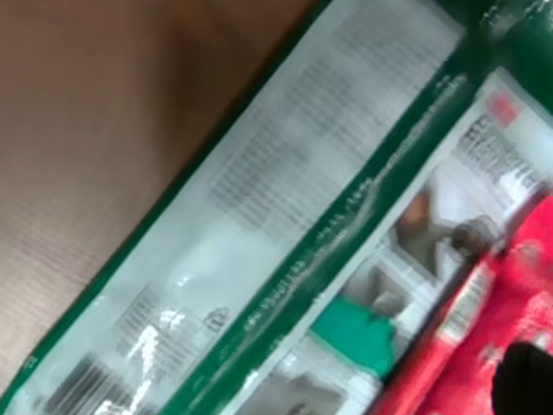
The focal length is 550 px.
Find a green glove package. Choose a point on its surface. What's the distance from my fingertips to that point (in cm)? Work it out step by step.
Where the fingertips would meet: at (223, 371), depth ≈ 9.5 cm
Green glove package: at (458, 85), depth ≈ 22.3 cm
Forward = object depth - fingertip depth = 22.3 - 9.5 = 12.8 cm
Right of the fingertips ≈ 9.4 cm
Down from the fingertips ≈ -7.1 cm
Distance = sqrt(forward^2 + right^2 + down^2) = sqrt(12.8^2 + 9.4^2 + (-7.1)^2) = 17.4 cm
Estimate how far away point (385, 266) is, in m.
0.22
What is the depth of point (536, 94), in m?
0.23
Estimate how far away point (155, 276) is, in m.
0.22
